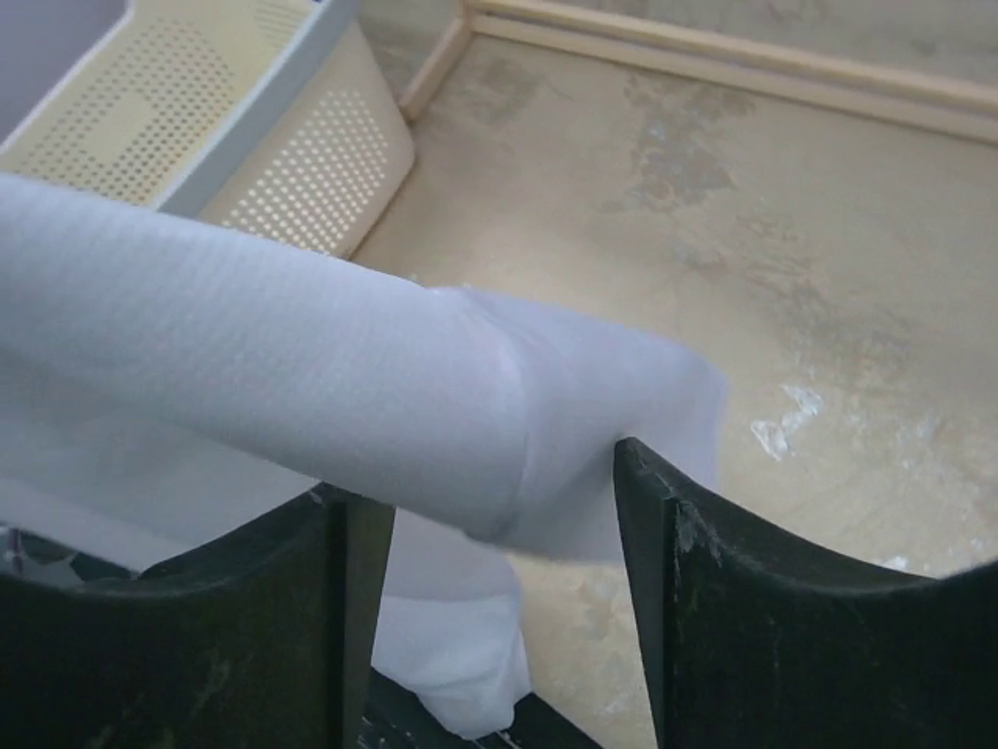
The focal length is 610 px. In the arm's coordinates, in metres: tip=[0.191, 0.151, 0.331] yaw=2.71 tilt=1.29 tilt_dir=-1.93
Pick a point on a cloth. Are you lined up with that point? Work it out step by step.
Cloth: pixel (195, 370)
Spot straight below the gripper: (504, 447)
Gap right in the picture ≈ -0.038 m
Gap up in the picture ≈ -0.002 m
Picture right, in the arm's axes = (cos(yaw), sin(yaw)) = (cos(2.71), sin(2.71)) = (-0.908, 0.418)
Picture up, in the arm's axes = (-sin(yaw), cos(yaw)) = (-0.418, -0.908)
Move = gap right × picture right + gap up × picture up = -0.038 × (-0.908, 0.418) + (-0.002) × (-0.418, -0.908) = (0.035, -0.014) m
New position = tip + move = (0.191, 0.151) + (0.035, -0.014) = (0.226, 0.137) m
Distance to move = √(0.035² + (-0.014)²) = 0.038 m
Lined up (within 0.02 m)? 0.038 ≥ 0.02, so no
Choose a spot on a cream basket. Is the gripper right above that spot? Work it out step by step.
Cream basket: pixel (244, 116)
Spot straight below the gripper: (504, 447)
Gap right in the picture ≈ -0.222 m
Gap up in the picture ≈ 0.289 m
Picture right, in the arm's axes = (cos(yaw), sin(yaw)) = (cos(2.71), sin(2.71)) = (-0.908, 0.418)
Picture up, in the arm's axes = (-sin(yaw), cos(yaw)) = (-0.418, -0.908)
Move = gap right × picture right + gap up × picture up = -0.222 × (-0.908, 0.418) + 0.289 × (-0.418, -0.908) = (0.081, -0.355) m
New position = tip + move = (0.191, 0.151) + (0.081, -0.355) = (0.272, -0.204) m
Distance to move = √(0.081² + (-0.355)²) = 0.364 m
Lined up (within 0.02 m)? 0.364 ≥ 0.02, so no
